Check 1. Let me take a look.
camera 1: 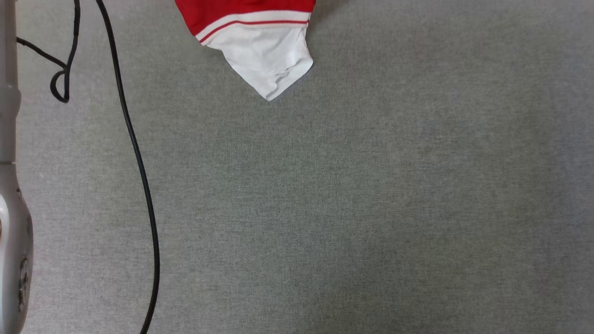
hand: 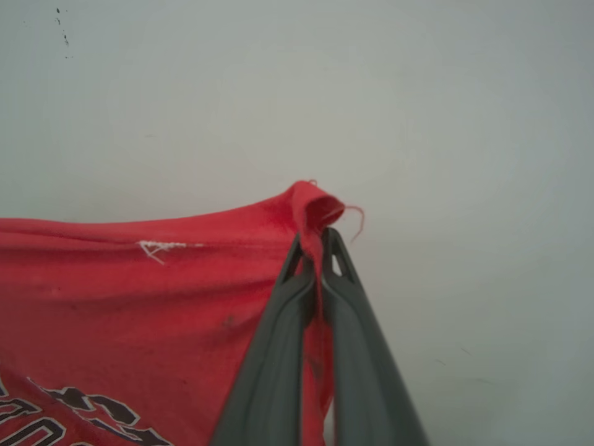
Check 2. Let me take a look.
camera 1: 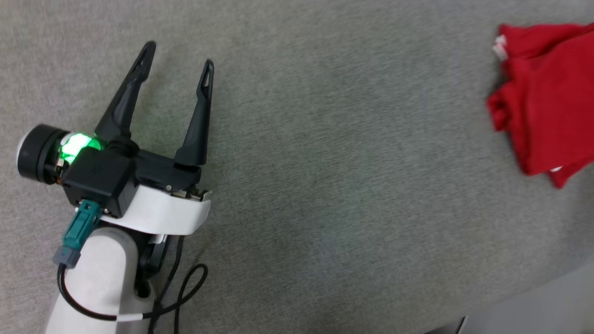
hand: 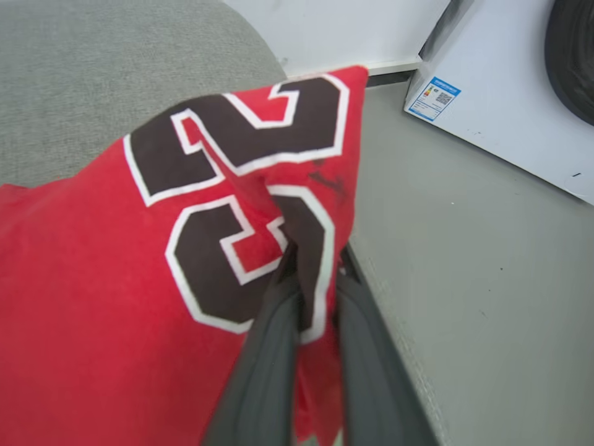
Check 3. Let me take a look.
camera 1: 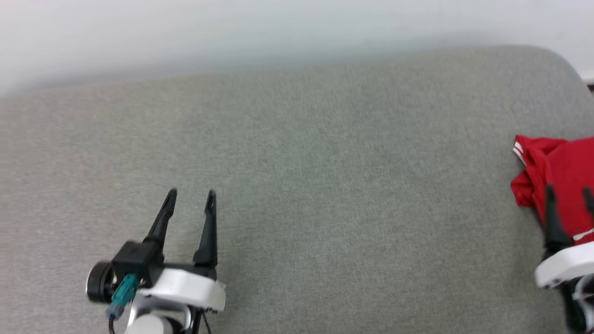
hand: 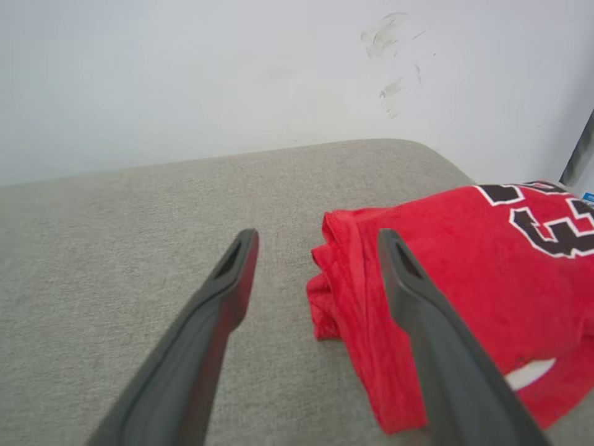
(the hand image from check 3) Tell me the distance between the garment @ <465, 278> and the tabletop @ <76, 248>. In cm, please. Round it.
30 cm.
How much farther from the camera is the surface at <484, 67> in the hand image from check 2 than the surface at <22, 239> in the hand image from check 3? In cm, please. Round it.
25 cm.
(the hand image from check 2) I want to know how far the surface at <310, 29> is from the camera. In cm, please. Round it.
53 cm.
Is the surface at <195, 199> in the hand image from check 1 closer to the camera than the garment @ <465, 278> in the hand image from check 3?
No.
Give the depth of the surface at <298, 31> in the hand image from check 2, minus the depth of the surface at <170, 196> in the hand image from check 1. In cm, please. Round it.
15 cm.
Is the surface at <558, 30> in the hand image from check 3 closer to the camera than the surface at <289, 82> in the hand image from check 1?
No.
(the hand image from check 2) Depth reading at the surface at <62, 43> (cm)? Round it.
23 cm.
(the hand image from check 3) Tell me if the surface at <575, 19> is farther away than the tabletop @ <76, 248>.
Yes.
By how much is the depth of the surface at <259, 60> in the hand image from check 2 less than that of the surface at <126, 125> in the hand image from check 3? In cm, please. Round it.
26 cm.
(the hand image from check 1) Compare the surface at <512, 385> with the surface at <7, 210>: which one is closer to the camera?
The surface at <512, 385>.
